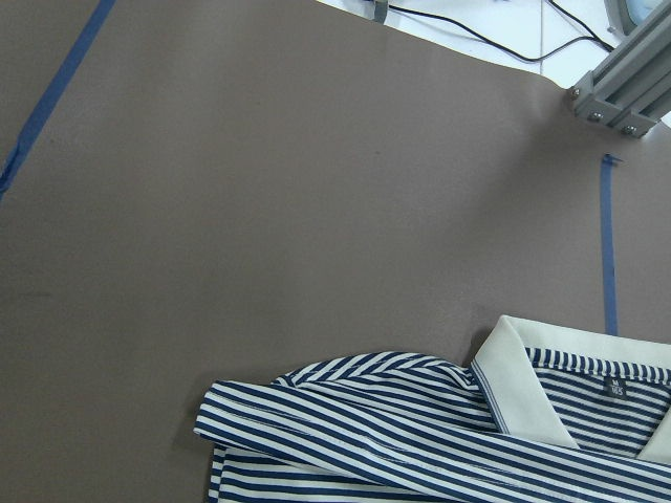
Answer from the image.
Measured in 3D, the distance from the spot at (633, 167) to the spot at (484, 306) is 20.2 centimeters.
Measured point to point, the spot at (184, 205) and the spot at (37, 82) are 12.4 centimeters apart.
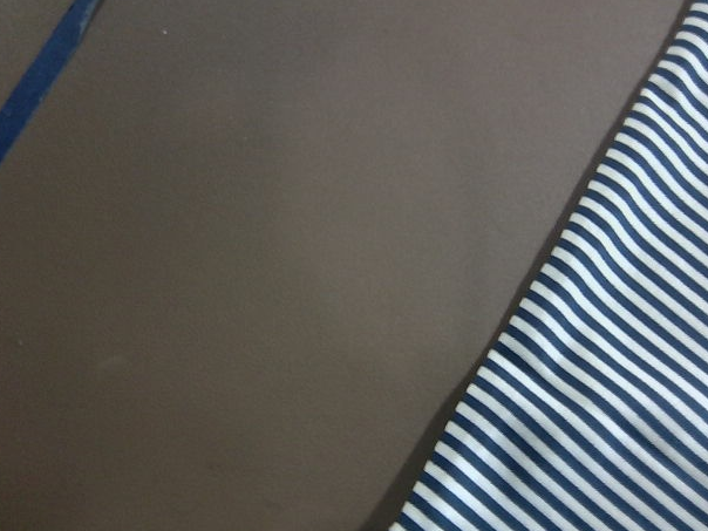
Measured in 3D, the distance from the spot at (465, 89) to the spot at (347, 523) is 14.0 centimeters.
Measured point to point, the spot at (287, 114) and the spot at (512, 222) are 8.0 centimeters apart.
